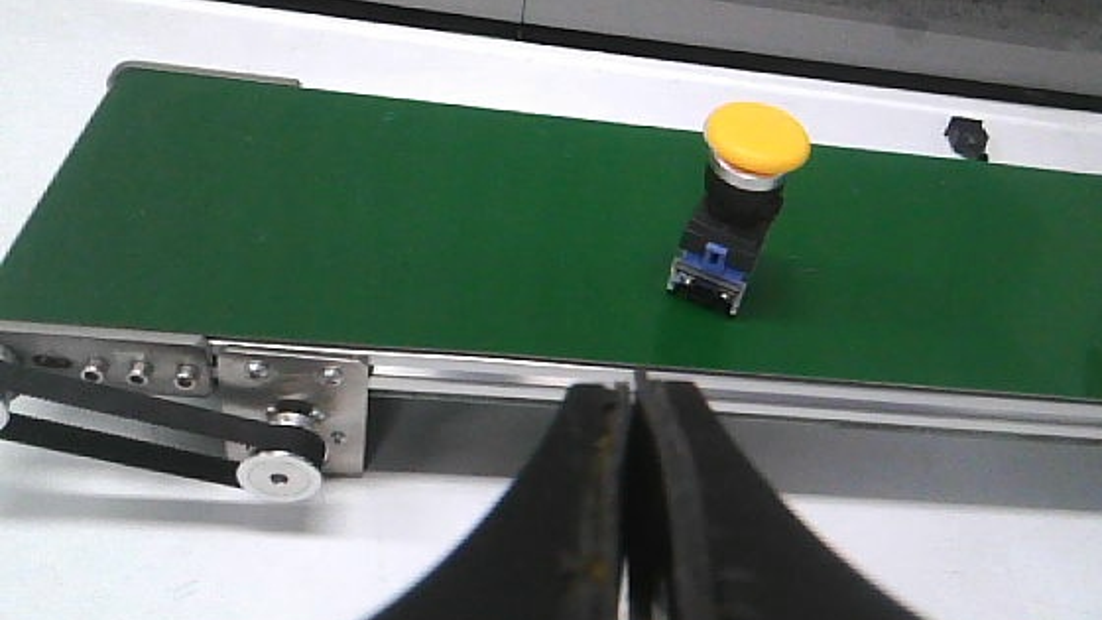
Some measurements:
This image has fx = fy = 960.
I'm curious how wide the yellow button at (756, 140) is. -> Width-wise, the yellow button at (756, 140) comes in at 3.7 cm.
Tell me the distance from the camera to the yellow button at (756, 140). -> The range from the camera to the yellow button at (756, 140) is 33.3 cm.
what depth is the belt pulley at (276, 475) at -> The belt pulley at (276, 475) sits 33.1 cm from the camera.
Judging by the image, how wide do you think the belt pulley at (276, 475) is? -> In reality, the belt pulley at (276, 475) is 2.7 cm wide.
